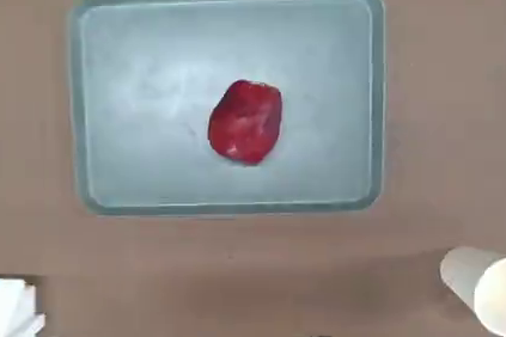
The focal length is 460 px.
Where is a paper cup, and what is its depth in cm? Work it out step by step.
Position in the image: (500, 290)
Edges: (490, 331), (504, 256)
Apparent span = sqrt((504 - 490)^2 + (331 - 256)^2) = 76 px
Actual span: about 7.3 cm
Depth = focal length * actual span / apparent span = 460 * 7.3 / 76 = 44.2 cm
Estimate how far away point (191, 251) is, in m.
0.55
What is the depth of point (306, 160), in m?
0.53
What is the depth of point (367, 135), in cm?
52.1
